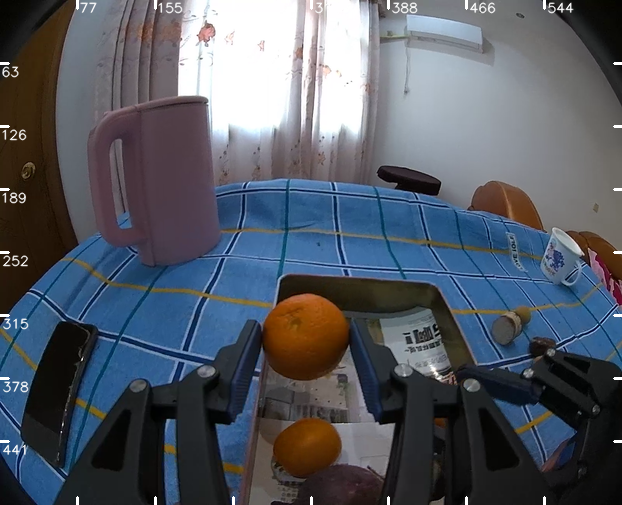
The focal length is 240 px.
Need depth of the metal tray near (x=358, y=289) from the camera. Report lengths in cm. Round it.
21 cm
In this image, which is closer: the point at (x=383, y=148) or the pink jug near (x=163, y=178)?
the pink jug near (x=163, y=178)
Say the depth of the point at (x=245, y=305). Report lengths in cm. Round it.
23 cm
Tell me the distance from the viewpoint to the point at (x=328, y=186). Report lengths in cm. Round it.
39 cm
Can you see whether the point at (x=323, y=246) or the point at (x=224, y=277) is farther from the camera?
the point at (x=323, y=246)
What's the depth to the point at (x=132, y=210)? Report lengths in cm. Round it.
23 cm
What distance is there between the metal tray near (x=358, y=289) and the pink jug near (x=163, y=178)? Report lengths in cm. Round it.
25 cm
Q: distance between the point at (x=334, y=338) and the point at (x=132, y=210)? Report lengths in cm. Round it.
28 cm
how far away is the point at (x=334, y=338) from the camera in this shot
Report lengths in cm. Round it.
11 cm
